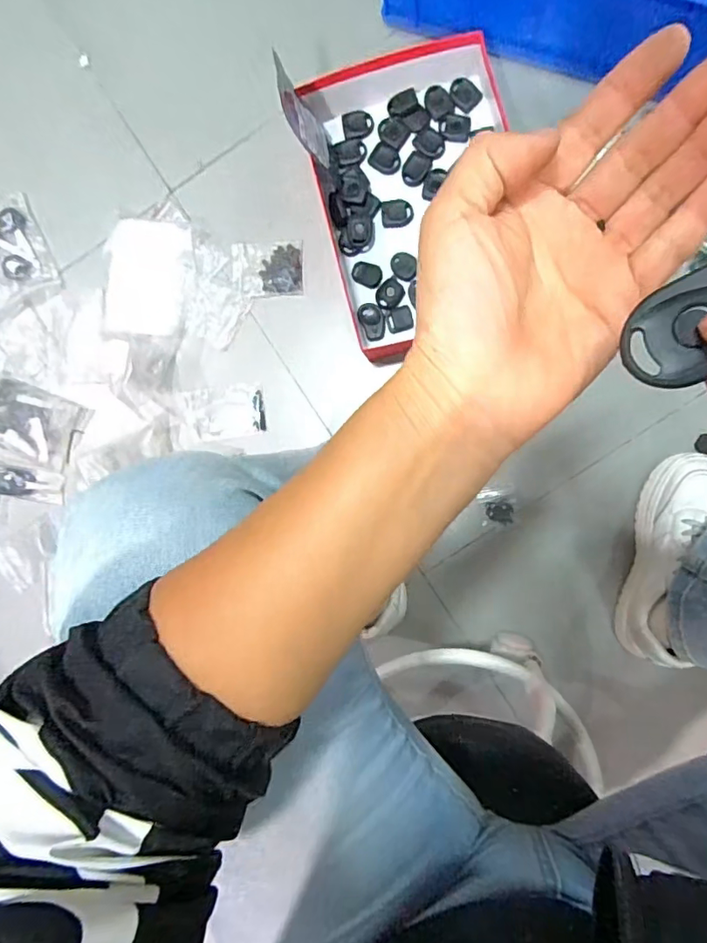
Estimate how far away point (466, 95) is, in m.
0.64
